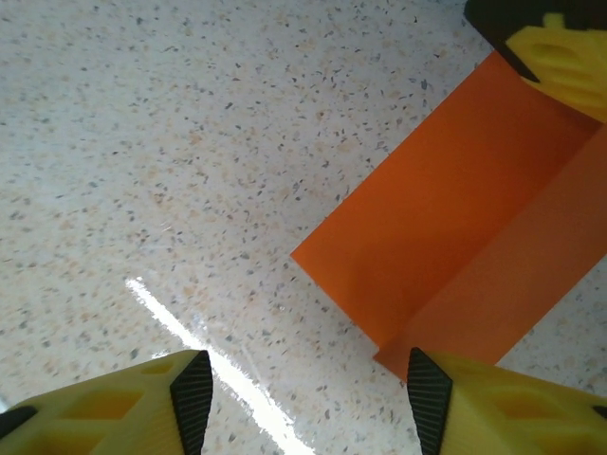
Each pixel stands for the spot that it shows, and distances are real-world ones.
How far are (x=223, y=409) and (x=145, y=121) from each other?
150mm

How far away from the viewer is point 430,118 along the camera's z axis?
17.6cm

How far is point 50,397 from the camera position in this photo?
0.219 feet

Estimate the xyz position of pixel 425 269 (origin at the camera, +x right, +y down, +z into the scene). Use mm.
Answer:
(54, 17, 167)

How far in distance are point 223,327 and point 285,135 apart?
0.099 meters

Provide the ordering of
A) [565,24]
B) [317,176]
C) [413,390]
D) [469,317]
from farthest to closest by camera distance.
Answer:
[317,176] > [469,317] > [413,390] > [565,24]

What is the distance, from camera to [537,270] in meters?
0.157

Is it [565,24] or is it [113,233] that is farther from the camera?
[113,233]

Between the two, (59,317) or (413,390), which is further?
(59,317)

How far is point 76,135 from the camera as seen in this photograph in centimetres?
19.8

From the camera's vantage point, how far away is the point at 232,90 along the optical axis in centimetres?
19.0

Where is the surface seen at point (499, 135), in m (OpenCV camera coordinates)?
(0.090, -0.044, 0.170)

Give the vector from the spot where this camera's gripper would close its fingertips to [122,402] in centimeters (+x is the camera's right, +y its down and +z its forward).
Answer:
(-3.7, -0.1, -2.2)

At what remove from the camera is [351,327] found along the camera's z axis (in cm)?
17.0

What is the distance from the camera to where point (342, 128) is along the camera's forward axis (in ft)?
0.594

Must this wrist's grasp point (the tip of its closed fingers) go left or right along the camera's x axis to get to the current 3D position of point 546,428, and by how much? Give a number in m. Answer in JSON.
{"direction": "right", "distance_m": 0.036}

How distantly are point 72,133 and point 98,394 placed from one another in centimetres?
17.6

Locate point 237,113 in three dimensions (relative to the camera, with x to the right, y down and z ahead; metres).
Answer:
(-0.034, -0.060, 0.188)

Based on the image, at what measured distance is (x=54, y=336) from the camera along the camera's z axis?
0.613 ft

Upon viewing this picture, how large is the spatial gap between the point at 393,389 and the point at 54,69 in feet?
0.798

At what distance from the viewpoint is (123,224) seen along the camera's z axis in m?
0.189

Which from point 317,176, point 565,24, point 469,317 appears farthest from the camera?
point 317,176

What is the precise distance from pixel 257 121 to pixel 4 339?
172 millimetres

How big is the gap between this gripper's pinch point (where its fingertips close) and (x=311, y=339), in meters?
0.080

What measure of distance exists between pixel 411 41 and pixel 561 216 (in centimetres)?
10.7

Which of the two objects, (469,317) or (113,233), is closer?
(469,317)

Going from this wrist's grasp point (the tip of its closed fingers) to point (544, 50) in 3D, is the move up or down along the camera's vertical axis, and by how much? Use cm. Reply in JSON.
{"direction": "up", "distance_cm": 7.4}
